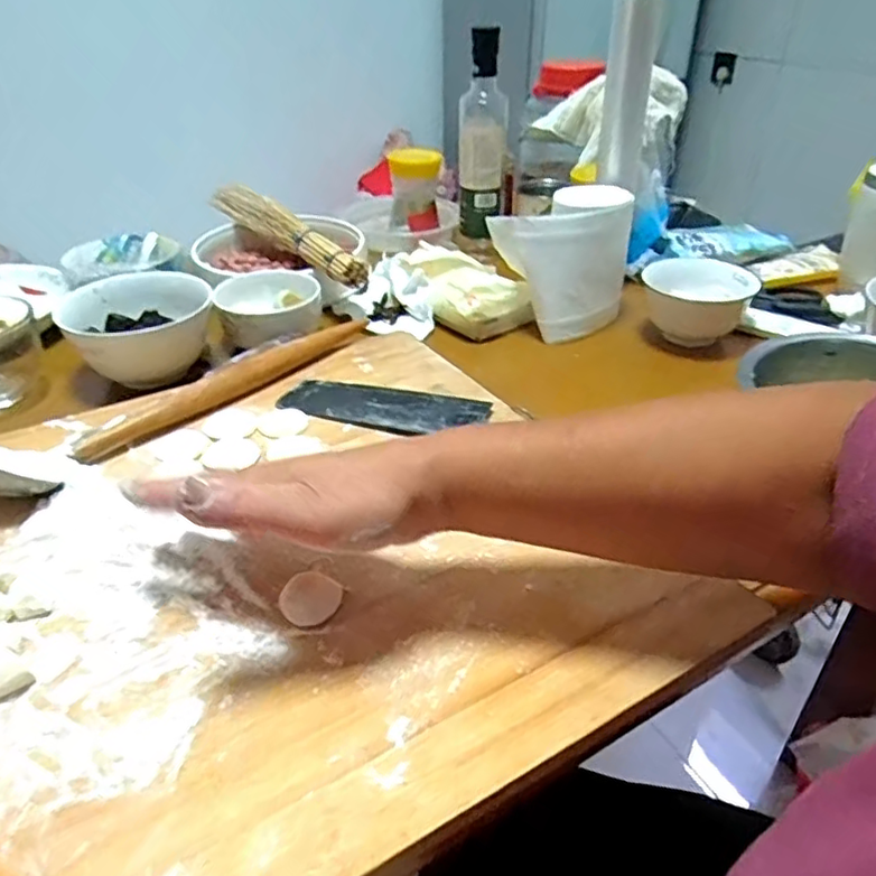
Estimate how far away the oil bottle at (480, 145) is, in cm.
84.3
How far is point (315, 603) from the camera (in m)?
0.400
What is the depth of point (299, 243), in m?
0.832
